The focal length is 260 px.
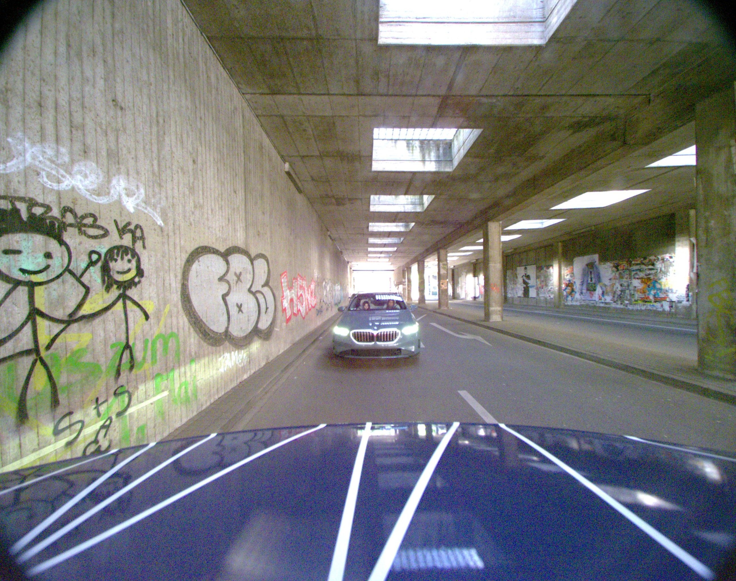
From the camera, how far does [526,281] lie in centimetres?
2180

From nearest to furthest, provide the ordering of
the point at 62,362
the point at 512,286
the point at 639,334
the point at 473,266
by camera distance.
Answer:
the point at 62,362 < the point at 639,334 < the point at 512,286 < the point at 473,266

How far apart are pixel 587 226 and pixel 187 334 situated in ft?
62.0

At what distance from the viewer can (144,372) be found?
2473mm

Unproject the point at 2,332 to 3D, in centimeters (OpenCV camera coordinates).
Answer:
(-214, 23, 150)

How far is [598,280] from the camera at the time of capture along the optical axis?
14.9m

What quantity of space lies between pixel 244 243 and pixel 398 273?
36.3 metres

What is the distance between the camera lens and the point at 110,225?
2.18 meters

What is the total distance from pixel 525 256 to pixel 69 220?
82.8 ft

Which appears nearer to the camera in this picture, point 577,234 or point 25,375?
point 25,375

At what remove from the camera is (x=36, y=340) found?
168 centimetres

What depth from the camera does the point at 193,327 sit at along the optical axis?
3.16 metres

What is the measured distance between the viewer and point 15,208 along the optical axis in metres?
1.59

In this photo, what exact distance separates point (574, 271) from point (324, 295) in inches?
628

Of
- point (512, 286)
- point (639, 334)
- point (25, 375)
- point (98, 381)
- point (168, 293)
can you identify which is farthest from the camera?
point (512, 286)

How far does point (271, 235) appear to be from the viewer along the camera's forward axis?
19.1 feet

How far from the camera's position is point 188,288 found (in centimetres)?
310

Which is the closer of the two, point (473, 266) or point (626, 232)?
point (626, 232)

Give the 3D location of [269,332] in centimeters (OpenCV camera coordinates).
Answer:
(-215, 84, 554)

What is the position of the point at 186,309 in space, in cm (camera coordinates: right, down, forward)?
(-217, 19, 306)

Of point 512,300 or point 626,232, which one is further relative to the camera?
point 512,300

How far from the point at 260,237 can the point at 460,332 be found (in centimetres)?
746

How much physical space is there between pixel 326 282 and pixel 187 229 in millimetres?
10439
